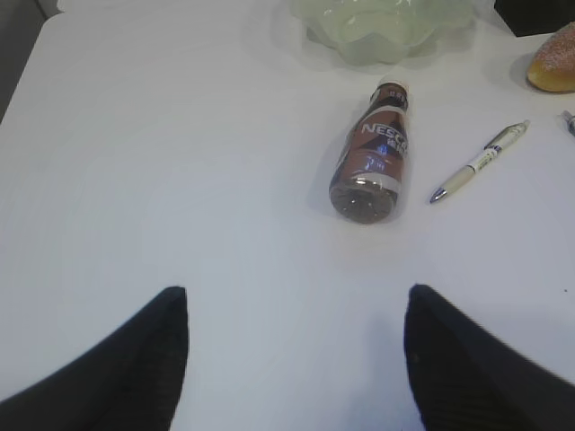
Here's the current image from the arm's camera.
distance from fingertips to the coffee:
0.27 m
